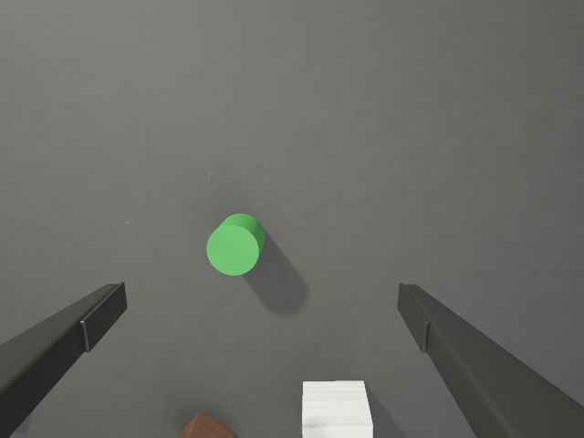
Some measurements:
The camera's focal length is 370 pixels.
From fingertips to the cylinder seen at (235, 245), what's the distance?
7 centimetres
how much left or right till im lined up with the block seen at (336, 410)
Right 4 centimetres
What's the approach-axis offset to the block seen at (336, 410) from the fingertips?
7 centimetres
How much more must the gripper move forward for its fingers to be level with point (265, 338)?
10 centimetres
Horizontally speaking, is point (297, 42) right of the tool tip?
Yep
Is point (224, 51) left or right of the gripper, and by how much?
Left 3 centimetres
